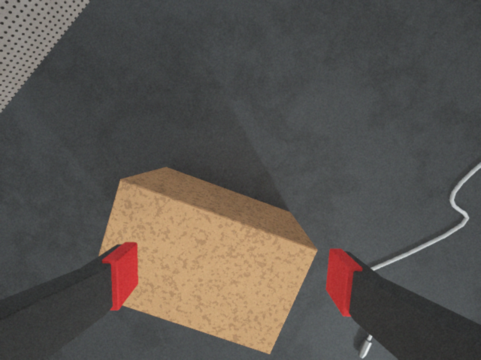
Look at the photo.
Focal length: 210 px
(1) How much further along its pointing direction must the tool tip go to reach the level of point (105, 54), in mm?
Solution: 133
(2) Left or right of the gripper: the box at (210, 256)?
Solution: left
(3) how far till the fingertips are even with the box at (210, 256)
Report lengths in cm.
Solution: 4.6
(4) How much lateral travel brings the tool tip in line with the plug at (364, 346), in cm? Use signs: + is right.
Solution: 15.6
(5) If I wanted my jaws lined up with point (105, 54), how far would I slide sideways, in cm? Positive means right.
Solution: -13.3
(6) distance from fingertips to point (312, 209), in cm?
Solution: 15.9
